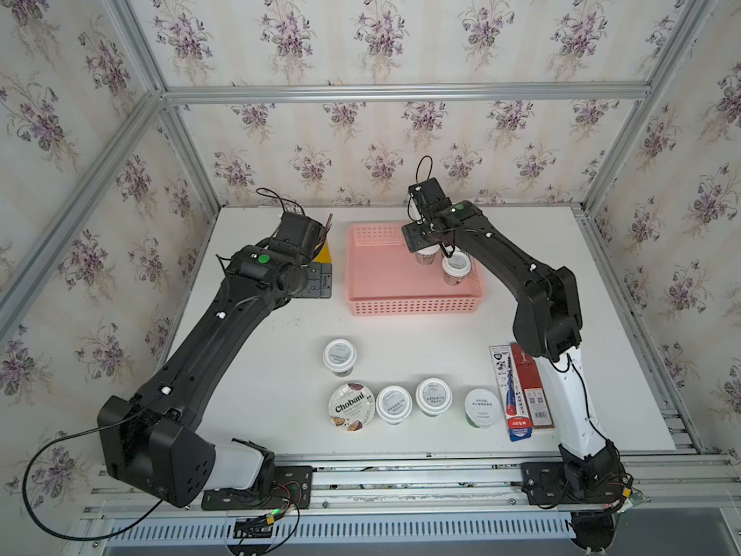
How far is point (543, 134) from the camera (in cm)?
109.9
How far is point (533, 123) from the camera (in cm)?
107.3
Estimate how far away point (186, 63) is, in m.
0.918
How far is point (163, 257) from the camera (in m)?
0.989
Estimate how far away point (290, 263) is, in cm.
55.4
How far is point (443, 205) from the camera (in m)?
0.789
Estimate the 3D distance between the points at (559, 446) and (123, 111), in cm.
109.5
